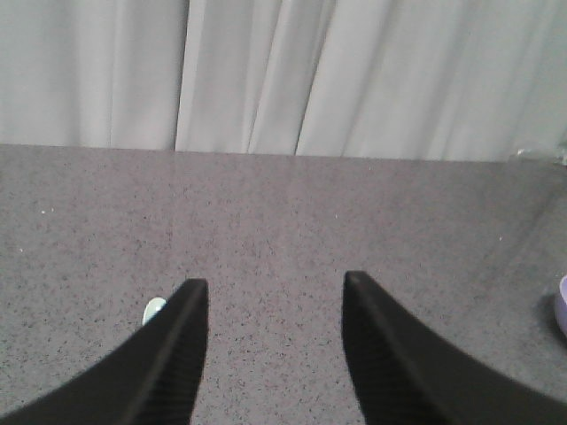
The distance from the camera to the spot at pixel (95,105) is 718 mm.
The distance from the camera to the spot at pixel (142,281) is 515 mm.
The distance from the camera to the spot at pixel (66,242) is 546 mm.
